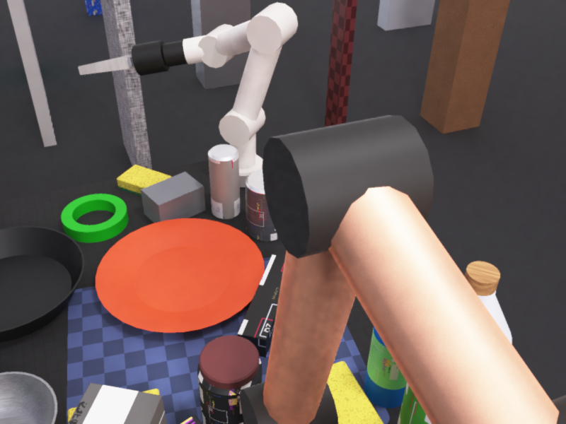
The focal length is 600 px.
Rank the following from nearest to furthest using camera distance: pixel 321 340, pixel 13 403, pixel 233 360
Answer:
pixel 321 340
pixel 233 360
pixel 13 403

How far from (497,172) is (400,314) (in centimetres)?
233.6

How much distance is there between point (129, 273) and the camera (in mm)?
981

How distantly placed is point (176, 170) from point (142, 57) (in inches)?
9.17

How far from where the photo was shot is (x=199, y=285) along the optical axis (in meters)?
0.96

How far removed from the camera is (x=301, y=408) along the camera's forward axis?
549 millimetres

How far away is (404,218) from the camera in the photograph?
0.33 metres

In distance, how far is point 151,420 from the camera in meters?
0.43

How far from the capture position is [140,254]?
3.331ft

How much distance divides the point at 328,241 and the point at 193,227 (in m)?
0.74

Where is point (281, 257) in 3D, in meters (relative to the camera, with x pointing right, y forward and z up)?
(-0.002, 0.970, -0.074)

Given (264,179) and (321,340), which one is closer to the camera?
(264,179)

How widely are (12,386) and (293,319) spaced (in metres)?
0.51

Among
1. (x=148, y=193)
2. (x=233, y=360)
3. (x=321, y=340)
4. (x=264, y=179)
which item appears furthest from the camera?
(x=148, y=193)

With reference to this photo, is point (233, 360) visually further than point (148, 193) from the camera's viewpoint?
No

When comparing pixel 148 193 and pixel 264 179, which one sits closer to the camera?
pixel 264 179

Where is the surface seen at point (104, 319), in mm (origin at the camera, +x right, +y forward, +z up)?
(-269, 908, -163)

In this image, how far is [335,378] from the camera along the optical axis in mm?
800

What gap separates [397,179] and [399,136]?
2.7cm

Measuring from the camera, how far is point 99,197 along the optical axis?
1.12 meters

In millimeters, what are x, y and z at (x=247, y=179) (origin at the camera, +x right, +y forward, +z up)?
(-59, 1020, 55)

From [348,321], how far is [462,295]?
0.62m

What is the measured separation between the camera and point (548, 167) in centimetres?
252.2
